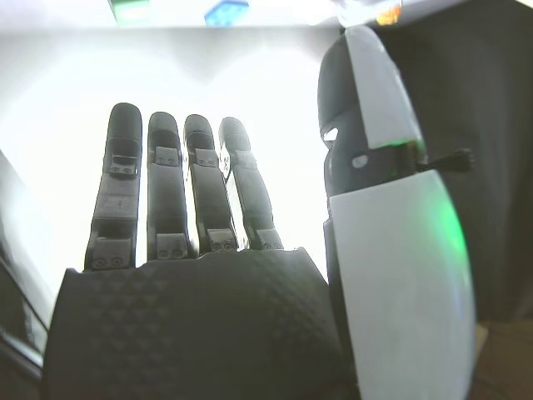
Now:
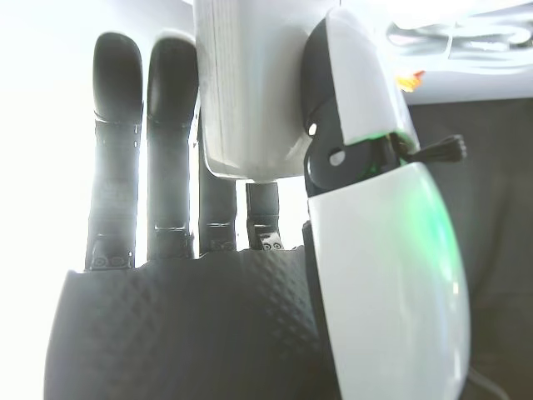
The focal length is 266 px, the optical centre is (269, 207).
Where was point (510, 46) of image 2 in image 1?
out of view
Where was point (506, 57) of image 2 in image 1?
out of view
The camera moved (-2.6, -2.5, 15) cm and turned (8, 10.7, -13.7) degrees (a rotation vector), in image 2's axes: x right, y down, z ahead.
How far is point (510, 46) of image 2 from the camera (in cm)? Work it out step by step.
Match in image 1: out of view, so can't triangulate
Depth by eye: about 25.2 cm
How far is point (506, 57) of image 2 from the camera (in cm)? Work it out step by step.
Match in image 1: out of view, so can't triangulate
Depth by eye: about 25.8 cm
